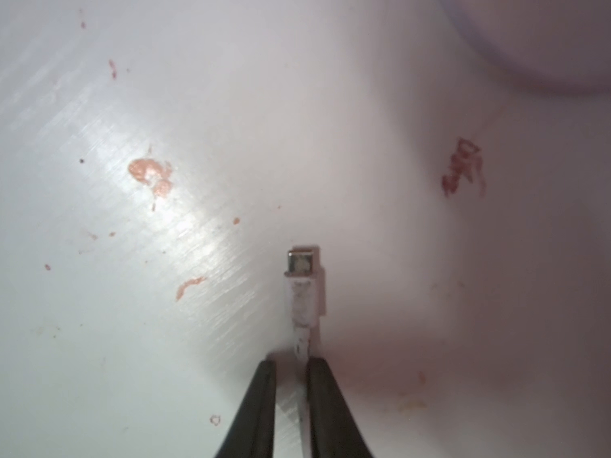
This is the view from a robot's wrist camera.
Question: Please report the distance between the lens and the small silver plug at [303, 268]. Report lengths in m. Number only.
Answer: 0.088

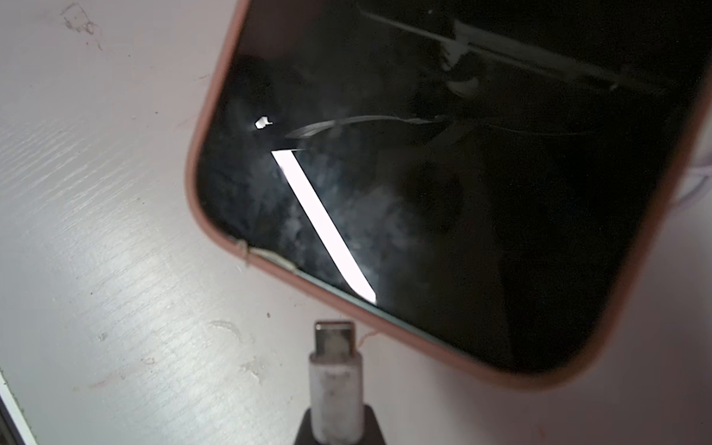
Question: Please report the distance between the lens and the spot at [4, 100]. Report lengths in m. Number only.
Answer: 0.175

